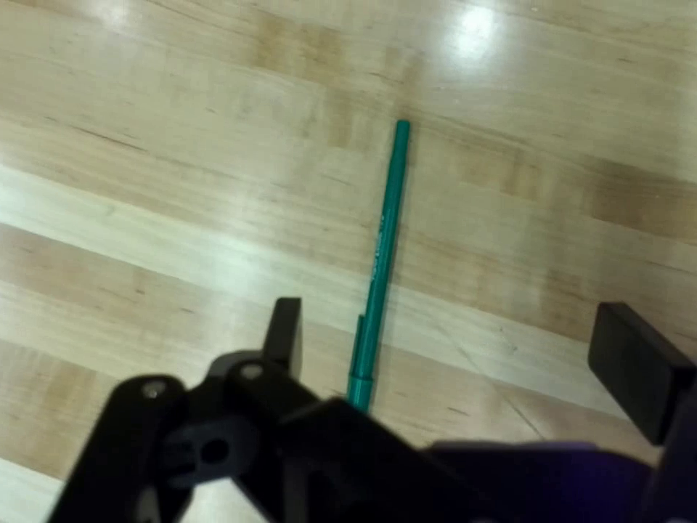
Question: how far away is point 318,27 from the camera in this shot
Answer: 24.6cm

Question: Estimate the camera's range to point 306,207.
Answer: 24.3cm

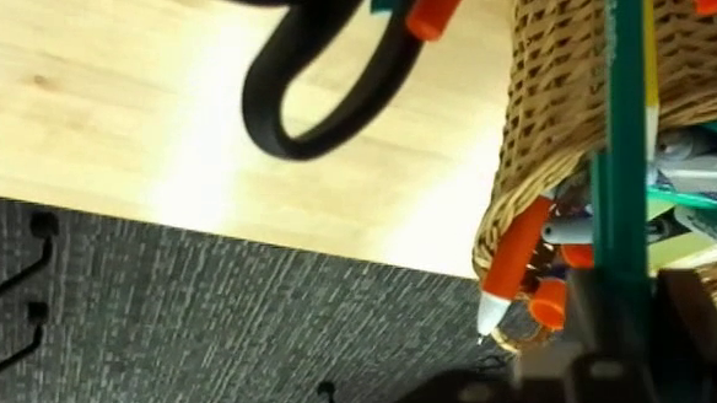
Question: how far away is point 235,367 from the camera in this shot
Answer: 336.0cm

Question: Estimate the camera's range to point 97,257.
Answer: 255.9cm

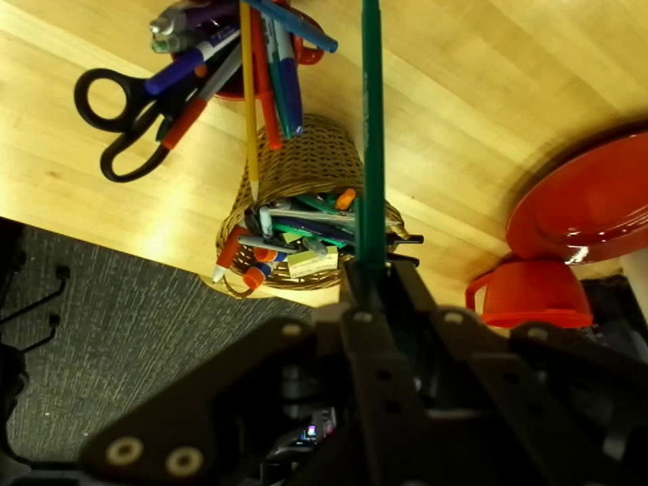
Question: how far away is point 478,219 from the camera in this shot
Answer: 66.8cm

Question: Estimate the camera's range to point 640,104.
Answer: 53.2cm

